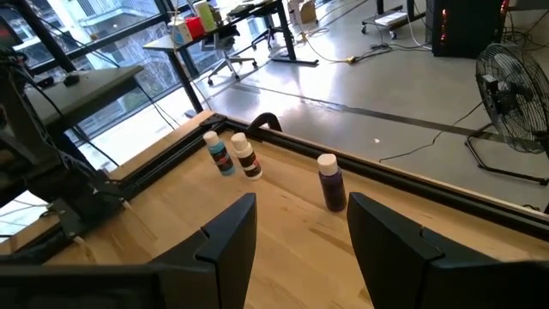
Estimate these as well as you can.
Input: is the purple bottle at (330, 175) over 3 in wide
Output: no
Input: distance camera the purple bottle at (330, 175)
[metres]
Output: The purple bottle at (330, 175) sits about 0.401 m away.
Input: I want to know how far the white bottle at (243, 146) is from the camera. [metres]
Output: Depth: 0.518 m.
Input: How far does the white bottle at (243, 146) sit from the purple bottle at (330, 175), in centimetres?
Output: Straight line: 18.9 cm.
